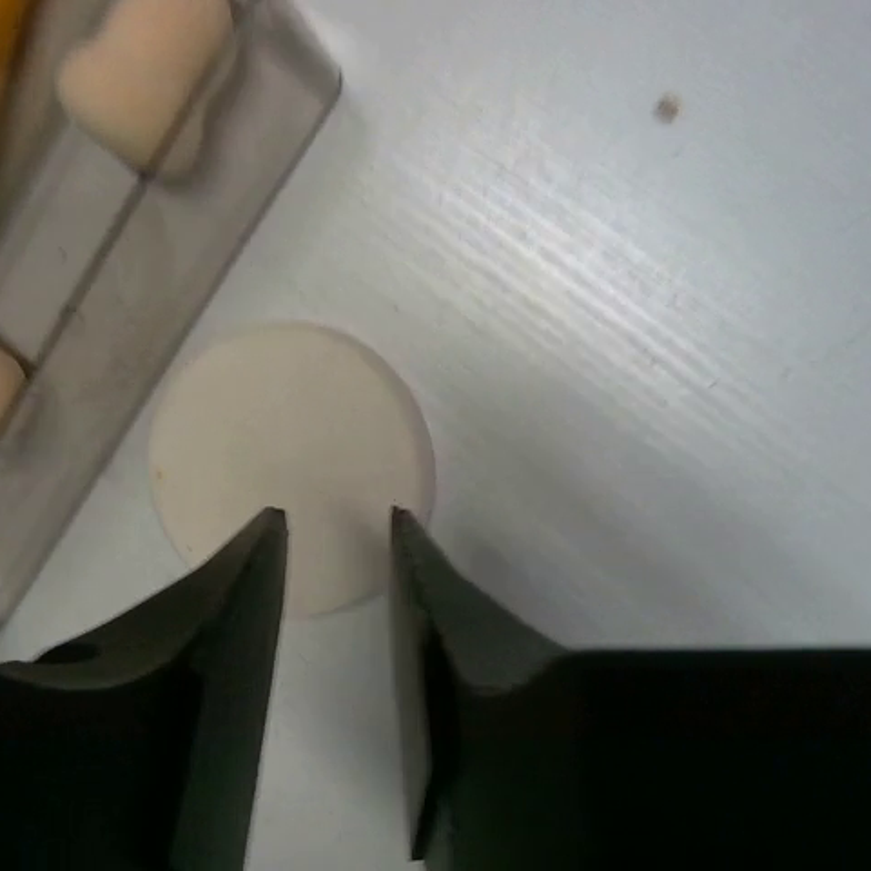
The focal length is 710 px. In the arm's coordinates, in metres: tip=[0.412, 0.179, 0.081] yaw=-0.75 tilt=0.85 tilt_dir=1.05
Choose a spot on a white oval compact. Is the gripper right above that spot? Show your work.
White oval compact: pixel (291, 418)
Going straight down, the gripper lands at: (392, 493)
Gap right in the picture ≈ -0.030 m
Gap up in the picture ≈ 0.022 m
Picture right, in the arm's axes = (cos(yaw), sin(yaw)) = (cos(-0.75), sin(-0.75)) = (0.732, -0.682)
Picture up, in the arm's axes = (-sin(yaw), cos(yaw)) = (0.682, 0.732)
Move = gap right × picture right + gap up × picture up = -0.030 × (0.732, -0.682) + 0.022 × (0.682, 0.732) = (-0.007, 0.037) m
Target = tip + move = (0.412, 0.179) + (-0.007, 0.037) = (0.405, 0.216) m
Length of the move = √((-0.007)² + 0.037²) = 0.038 m
Lined up (within 0.02 m)? 0.038 ≥ 0.02, so no
